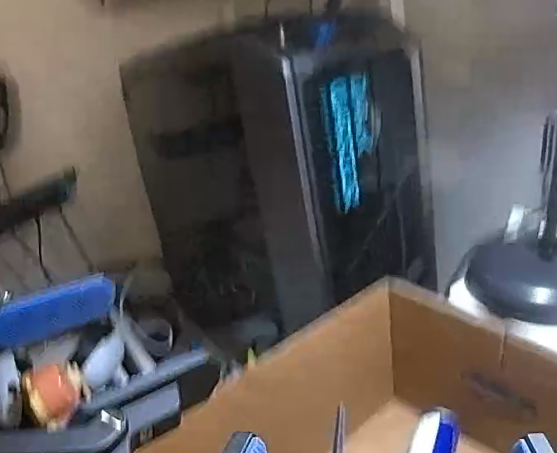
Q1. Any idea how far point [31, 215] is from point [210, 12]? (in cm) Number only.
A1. 50.8

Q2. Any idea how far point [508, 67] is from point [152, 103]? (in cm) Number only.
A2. 49.2

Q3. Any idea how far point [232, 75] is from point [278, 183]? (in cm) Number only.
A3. 12.0

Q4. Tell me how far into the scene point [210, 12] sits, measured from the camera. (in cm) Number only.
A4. 96.5

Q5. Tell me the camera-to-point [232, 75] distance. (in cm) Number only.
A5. 49.9

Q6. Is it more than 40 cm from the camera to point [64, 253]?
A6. yes

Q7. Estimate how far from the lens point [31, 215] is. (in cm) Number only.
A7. 85.9

